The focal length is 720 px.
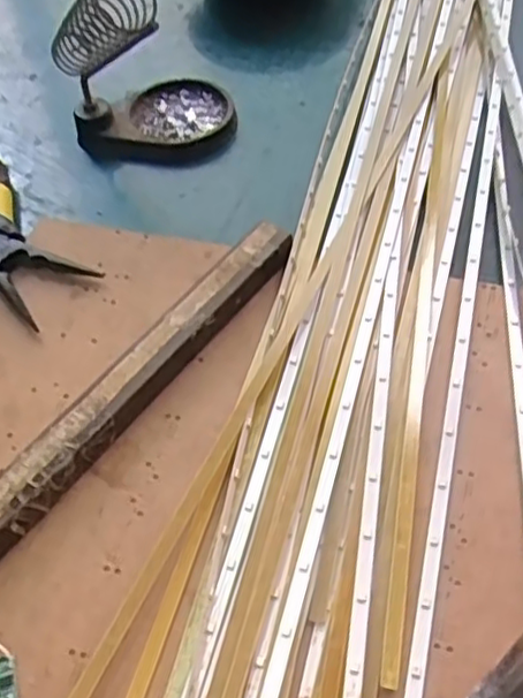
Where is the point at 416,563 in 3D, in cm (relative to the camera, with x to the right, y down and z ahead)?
(5.9, 8.2, 26.9)

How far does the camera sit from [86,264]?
38.1 centimetres

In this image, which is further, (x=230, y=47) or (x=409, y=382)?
(x=230, y=47)

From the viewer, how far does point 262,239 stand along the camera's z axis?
0.365 m

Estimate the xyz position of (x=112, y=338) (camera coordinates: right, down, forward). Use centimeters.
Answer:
(-7.2, -0.5, 35.1)

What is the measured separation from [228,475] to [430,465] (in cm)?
8.4

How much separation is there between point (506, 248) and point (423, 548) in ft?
0.546

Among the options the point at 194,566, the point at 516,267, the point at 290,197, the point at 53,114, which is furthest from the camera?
the point at 53,114

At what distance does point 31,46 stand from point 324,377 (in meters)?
0.337

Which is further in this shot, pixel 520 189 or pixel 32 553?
pixel 520 189

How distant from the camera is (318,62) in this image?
1.563 feet

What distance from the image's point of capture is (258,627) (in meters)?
0.256

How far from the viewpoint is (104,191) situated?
0.419 m

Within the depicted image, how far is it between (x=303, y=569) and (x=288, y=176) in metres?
0.237

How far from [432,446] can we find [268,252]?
125 mm

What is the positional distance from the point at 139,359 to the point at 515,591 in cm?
18.2

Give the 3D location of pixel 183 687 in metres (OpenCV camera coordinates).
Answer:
(-0.027, 0.118, 0.245)

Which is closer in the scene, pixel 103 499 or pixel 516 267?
pixel 103 499

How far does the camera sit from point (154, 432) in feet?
1.042

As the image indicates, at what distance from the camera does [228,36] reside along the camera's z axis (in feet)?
1.641

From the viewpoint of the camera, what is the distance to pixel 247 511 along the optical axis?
11.32 inches

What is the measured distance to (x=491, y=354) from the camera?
1.086 ft

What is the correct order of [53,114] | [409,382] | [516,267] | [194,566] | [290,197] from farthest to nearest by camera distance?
[53,114] → [290,197] → [516,267] → [409,382] → [194,566]
